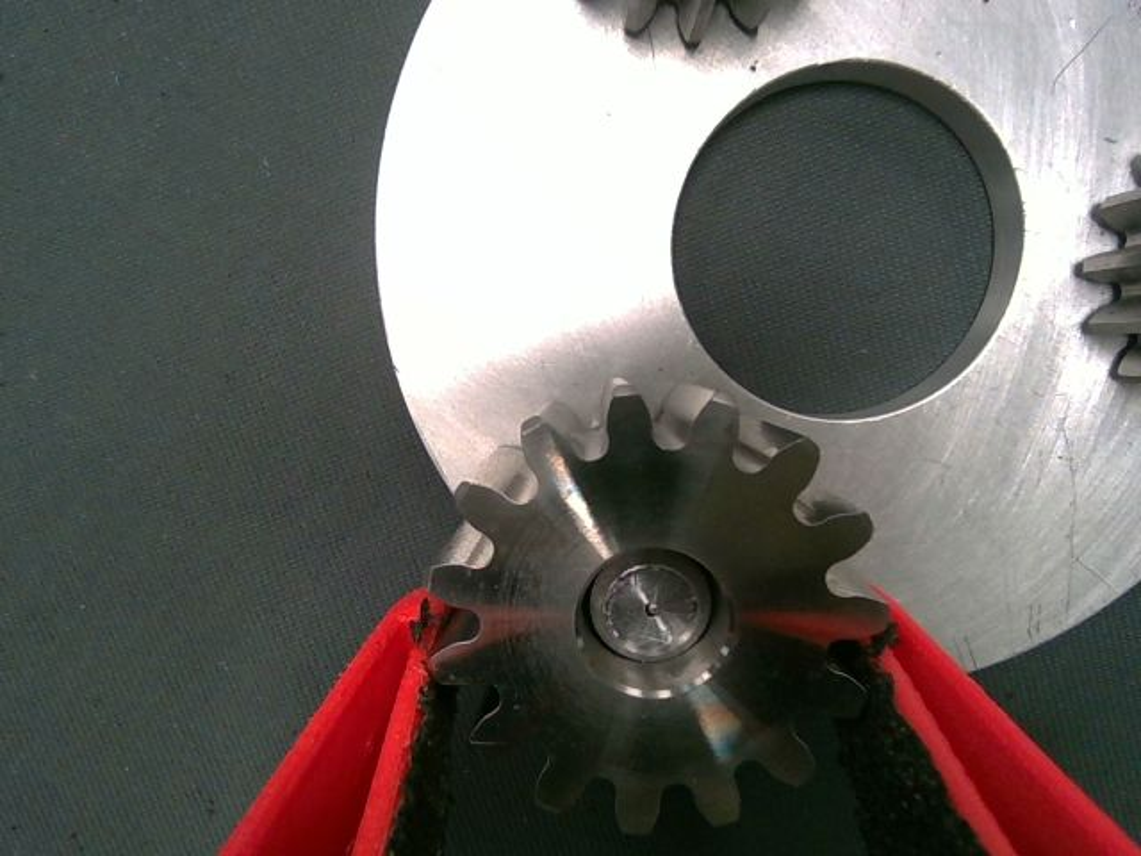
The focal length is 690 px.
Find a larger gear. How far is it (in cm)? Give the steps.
Position in the image: (664, 610)
Edge pixels: (603, 776), (720, 400)
Size in the image = √((720 - 603)² + (776 - 400)²) = 394 px
True size ≈ 4.4 cm
Distance from the camera = focal length · true size / size in the image = 690 · 4.4 / 394 = 7.7 cm
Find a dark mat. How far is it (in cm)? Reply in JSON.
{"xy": [180, 357], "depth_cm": 10.9}
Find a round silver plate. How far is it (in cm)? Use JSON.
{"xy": [535, 234], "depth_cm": 10.0}
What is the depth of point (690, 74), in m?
0.097
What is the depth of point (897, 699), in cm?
7.2
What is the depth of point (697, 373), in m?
0.103
